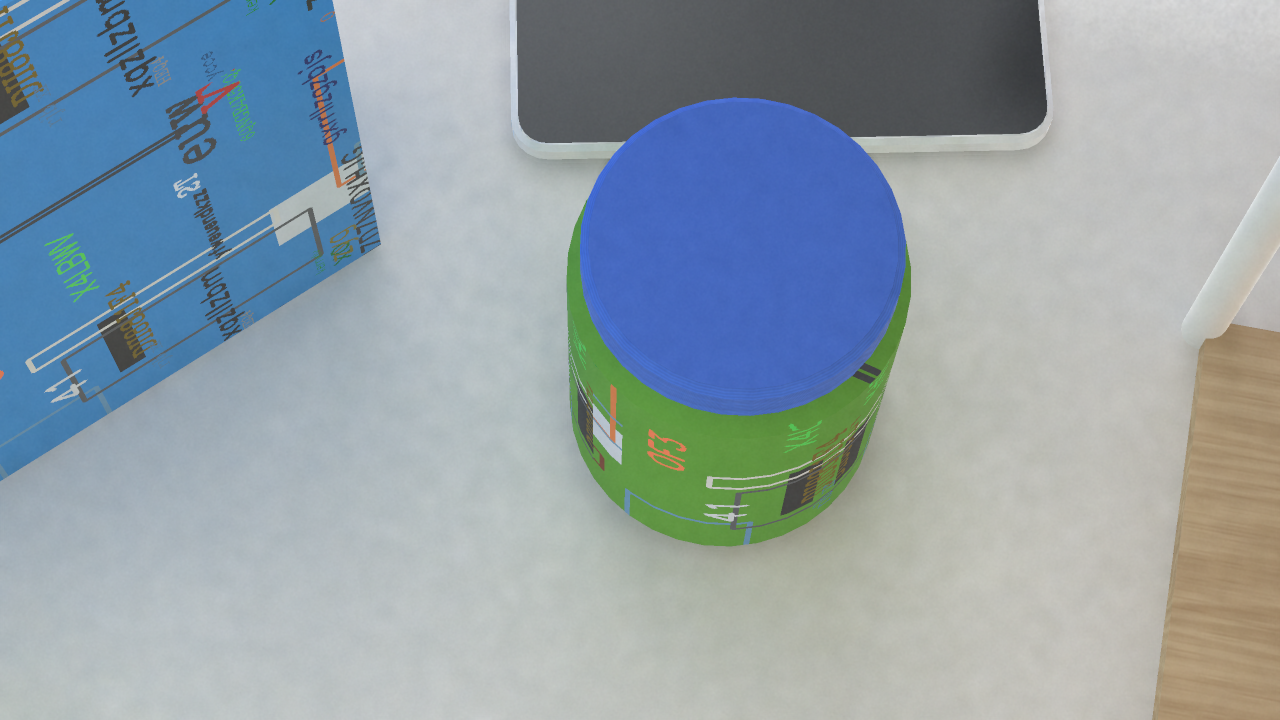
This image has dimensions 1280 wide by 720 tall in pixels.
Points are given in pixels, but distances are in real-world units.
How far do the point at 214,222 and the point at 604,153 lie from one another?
12.8 cm

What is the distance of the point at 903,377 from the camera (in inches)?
28.47

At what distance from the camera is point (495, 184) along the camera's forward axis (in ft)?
2.429

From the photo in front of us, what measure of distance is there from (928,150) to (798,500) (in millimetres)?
123

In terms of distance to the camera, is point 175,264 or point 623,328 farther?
point 175,264

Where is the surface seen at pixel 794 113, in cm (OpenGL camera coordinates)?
(3.6, 5.7, -62.1)

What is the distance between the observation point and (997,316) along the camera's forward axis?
730 mm

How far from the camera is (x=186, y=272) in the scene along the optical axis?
67.1 cm

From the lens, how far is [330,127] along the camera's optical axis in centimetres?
65.2

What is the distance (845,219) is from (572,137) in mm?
144

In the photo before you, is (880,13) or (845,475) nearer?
(845,475)

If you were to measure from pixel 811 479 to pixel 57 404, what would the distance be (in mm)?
196

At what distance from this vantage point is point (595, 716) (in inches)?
27.17

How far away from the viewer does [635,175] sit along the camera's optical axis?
61.5 centimetres

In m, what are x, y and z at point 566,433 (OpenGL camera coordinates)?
(-0.020, -0.020, -0.716)

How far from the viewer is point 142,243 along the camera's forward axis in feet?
2.105

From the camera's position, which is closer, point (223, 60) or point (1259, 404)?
point (223, 60)
